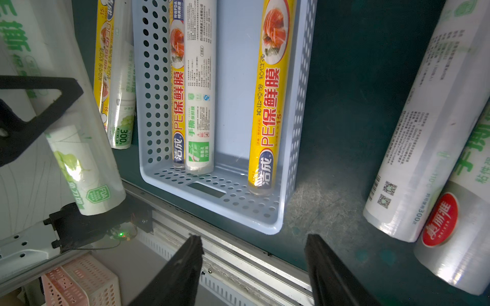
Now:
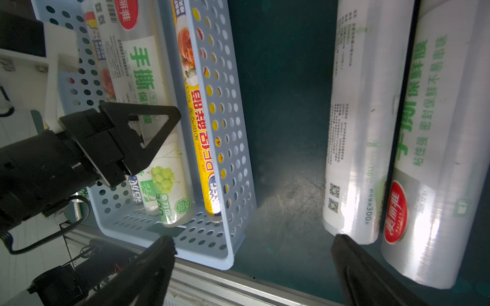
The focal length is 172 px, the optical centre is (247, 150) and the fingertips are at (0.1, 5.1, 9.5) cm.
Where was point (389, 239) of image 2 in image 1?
[427, 242]
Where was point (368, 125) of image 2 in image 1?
[441, 137]
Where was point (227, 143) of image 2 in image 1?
[290, 124]
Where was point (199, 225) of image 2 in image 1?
[239, 193]
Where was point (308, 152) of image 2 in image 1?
[359, 151]
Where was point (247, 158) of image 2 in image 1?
[299, 144]
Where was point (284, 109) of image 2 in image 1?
[347, 106]
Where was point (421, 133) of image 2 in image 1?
out of view
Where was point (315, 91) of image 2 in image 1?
[382, 97]
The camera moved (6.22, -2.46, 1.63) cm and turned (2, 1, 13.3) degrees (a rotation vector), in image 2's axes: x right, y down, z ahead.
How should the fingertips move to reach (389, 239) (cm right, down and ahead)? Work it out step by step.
In image 1: (427, 242)
Lens distortion: small
Without the rotation = (427, 242) rotated by (-2, -1, -13.3) degrees = (440, 204)
Parallax in x = 440 − 389 = 51 px
Pixels from centre = 440 − 247 = 193 px
Depth = (focal length × move right − pixels from centre × move ahead) ÷ parallax = (172 × 6.22 − 193 × 1.63) ÷ 51 = (1069.84 − 314.59) ÷ 51 = 755.25 ÷ 51 = 14.8 cm
Right of the camera ≈ 12.2 cm
Down from the camera ≈ 7.2 cm
From the fingertips = (right, down, depth) − fingertips = (12.2, 7.2, 14.8) − (0.1, 5.1, 9.5) = (12.1, 2.1, 5.3) cm
Between the fingers? no
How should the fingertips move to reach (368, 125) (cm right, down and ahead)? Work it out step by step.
In image 1: (441, 137)
Lens distortion: small
Without the rotation = (441, 137) rotated by (-2, -1, -13.3) degrees = (426, 100)
Parallax in x = 426 − 368 = 58 px
Pixels from centre = 426 − 247 = 179 px
Depth = (focal length × move right − pixels from centre × move ahead) ÷ parallax = (172 × 6.22 − 179 × 1.63) ÷ 58 = (1069.84 − 291.77) ÷ 58 = 778.07 ÷ 58 = 13.4 cm
Right of the camera ≈ 9.4 cm
Down from the camera ≈ -1.8 cm
From the fingertips = (right, down, depth) − fingertips = (9.4, -1.8, 13.4) − (0.1, 5.1, 9.5) = (9.3, -6.9, 3.9) cm
Between the fingers? no
